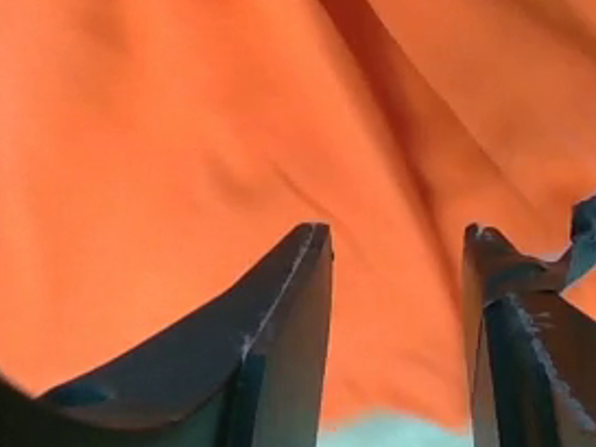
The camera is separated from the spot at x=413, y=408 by 25 cm.
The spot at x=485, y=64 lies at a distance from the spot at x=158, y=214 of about 11 cm.
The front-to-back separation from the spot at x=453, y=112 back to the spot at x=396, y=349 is 4 cm.
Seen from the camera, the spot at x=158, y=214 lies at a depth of 26 cm.
